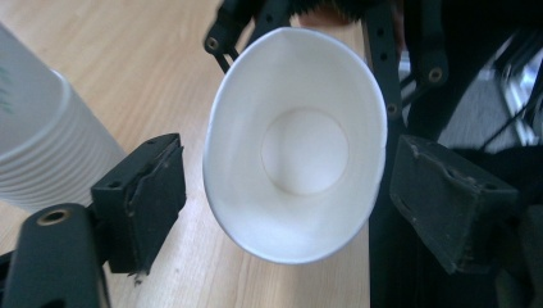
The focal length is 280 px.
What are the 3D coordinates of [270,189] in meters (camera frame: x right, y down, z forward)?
(0.000, 0.016, 0.129)

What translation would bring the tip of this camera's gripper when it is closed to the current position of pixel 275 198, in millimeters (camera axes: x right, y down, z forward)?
(-8, 13, 14)

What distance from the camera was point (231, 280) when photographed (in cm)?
19.4

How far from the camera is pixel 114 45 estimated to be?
338mm

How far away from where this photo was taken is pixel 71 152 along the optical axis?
16.0 centimetres

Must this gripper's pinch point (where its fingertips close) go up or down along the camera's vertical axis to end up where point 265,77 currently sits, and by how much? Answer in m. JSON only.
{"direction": "up", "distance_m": 0.038}

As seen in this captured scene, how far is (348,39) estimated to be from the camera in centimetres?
33.7

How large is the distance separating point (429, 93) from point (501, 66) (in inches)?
44.14

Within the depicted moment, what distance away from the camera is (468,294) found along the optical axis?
0.23 meters

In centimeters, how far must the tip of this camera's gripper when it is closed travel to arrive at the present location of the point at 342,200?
2.4

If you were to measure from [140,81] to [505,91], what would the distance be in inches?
54.59

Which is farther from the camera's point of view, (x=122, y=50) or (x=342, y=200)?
(x=122, y=50)

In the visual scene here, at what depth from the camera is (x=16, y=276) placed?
0.05 metres

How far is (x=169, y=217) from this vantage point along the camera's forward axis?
93 millimetres

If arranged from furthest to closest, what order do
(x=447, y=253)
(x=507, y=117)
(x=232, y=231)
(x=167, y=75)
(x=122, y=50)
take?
(x=507, y=117) → (x=122, y=50) → (x=167, y=75) → (x=232, y=231) → (x=447, y=253)

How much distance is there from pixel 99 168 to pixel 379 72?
7.08 inches

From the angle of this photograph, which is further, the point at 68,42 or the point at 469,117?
the point at 469,117

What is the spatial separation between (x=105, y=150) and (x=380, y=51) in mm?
180

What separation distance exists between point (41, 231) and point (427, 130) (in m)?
0.47

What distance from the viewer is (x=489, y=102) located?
1.12m

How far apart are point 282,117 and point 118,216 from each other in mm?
78

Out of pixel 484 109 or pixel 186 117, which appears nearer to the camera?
pixel 186 117

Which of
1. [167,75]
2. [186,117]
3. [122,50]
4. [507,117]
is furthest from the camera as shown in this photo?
[507,117]

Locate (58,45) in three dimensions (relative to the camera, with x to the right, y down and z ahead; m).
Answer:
(-0.262, -0.133, 0.339)

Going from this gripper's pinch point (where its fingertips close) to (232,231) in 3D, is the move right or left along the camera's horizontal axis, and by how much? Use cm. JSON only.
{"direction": "left", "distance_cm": 2.5}

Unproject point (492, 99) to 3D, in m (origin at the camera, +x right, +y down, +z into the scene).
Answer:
(0.901, -0.223, 1.125)

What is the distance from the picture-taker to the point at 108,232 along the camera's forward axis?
7.2 cm
